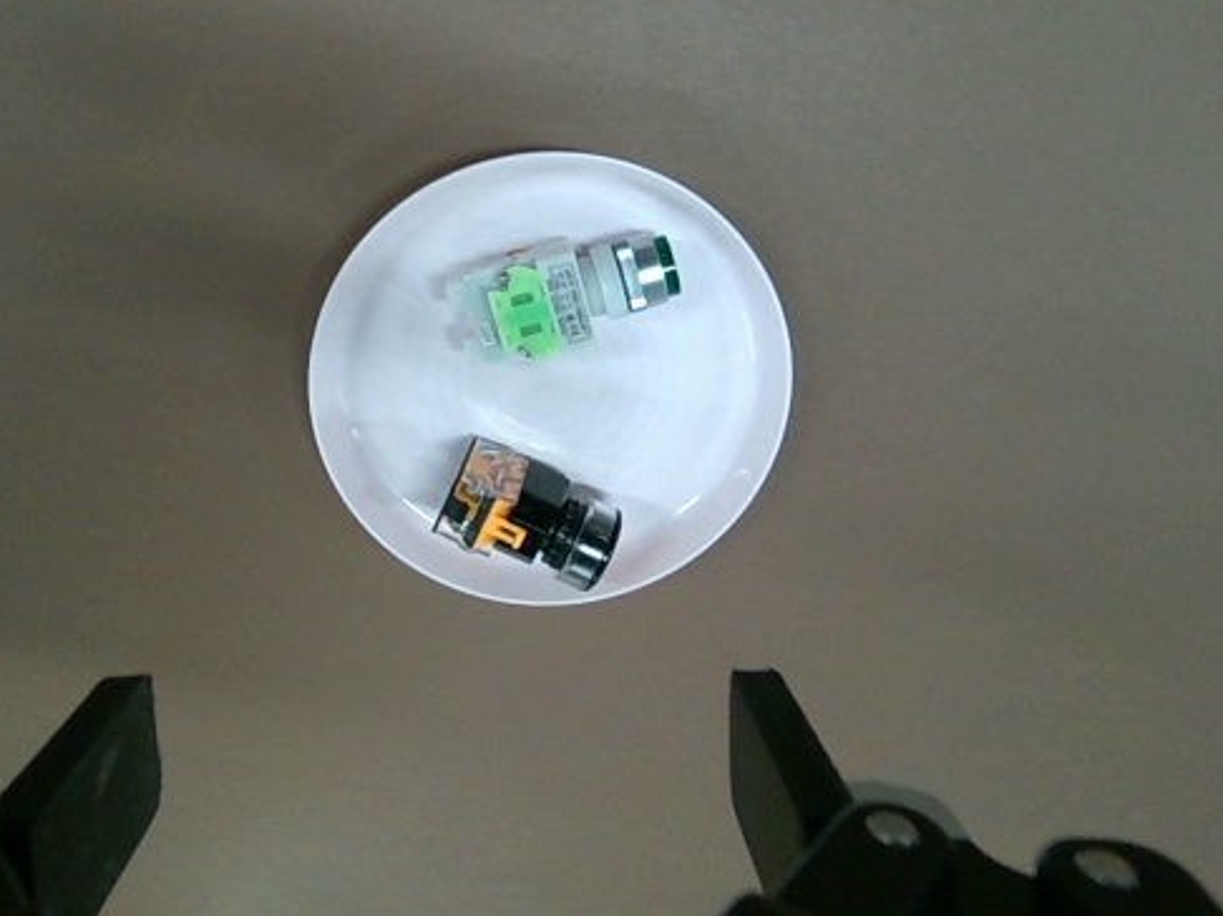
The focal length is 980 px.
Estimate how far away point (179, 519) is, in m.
0.405
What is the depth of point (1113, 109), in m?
0.359
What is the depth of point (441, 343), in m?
0.381
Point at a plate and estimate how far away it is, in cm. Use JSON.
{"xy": [660, 413], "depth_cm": 39.0}
